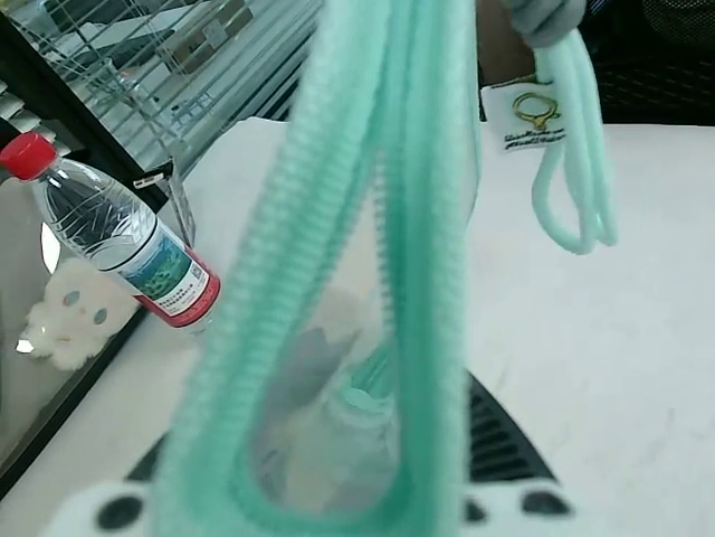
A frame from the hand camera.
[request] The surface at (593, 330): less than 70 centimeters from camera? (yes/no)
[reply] yes
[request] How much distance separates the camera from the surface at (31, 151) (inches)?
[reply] It's about 11.9 inches away.
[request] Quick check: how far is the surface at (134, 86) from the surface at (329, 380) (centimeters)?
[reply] roughly 47.0 centimeters
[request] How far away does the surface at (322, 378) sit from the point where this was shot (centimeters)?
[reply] It's about 38.2 centimeters away.
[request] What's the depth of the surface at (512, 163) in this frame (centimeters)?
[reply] 44.6 centimeters, roughly.
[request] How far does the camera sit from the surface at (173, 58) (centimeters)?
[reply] Somewhere near 65.6 centimeters.
